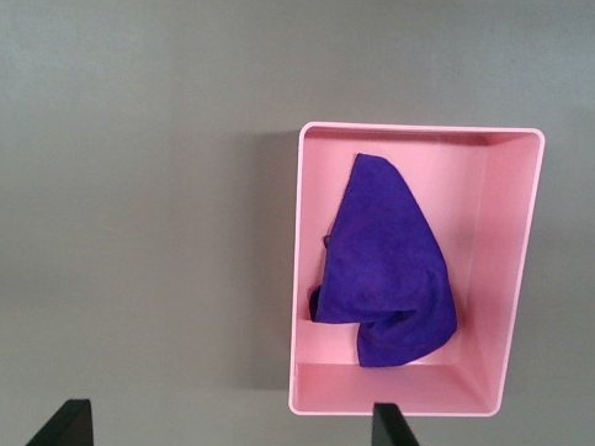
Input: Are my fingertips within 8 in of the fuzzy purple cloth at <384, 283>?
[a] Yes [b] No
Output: [b]
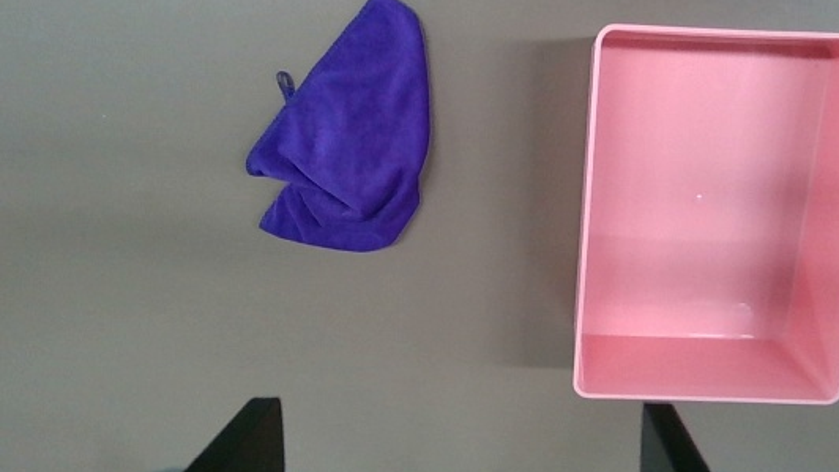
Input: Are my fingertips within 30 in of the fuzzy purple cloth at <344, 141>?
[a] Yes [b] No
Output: [a]
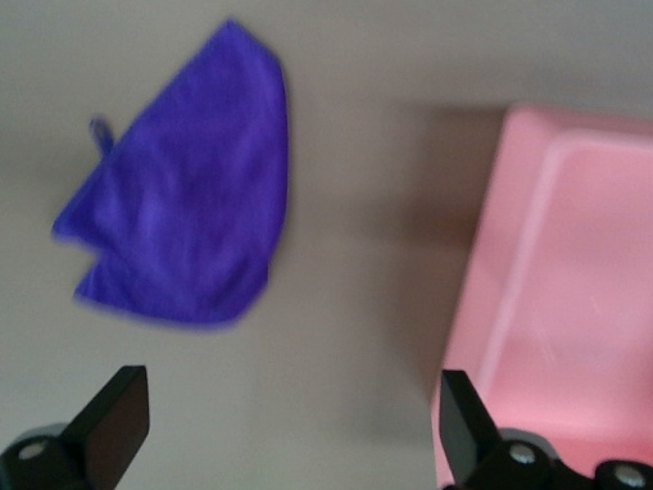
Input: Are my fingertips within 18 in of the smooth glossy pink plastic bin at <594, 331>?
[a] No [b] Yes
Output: [b]
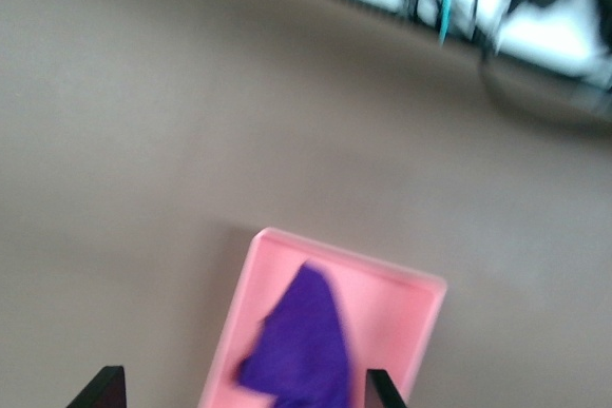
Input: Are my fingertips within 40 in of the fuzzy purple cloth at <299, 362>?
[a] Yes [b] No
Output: [a]
